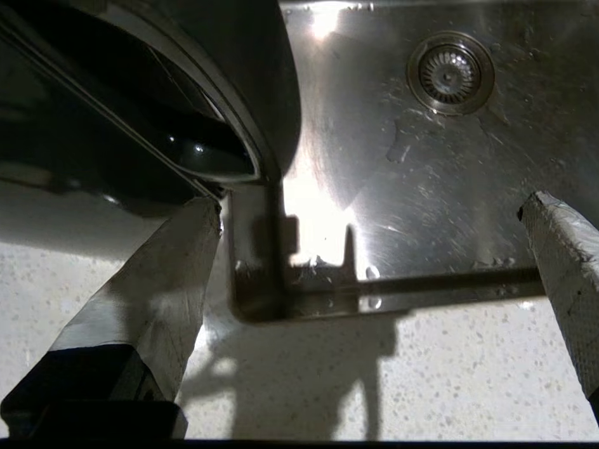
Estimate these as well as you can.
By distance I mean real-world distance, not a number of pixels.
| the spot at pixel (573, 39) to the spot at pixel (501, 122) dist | 146 millimeters |
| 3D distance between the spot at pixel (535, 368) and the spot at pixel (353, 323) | 126 millimeters |
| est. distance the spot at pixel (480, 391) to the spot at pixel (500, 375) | 18 millimeters |
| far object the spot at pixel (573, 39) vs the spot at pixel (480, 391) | the spot at pixel (573, 39) |
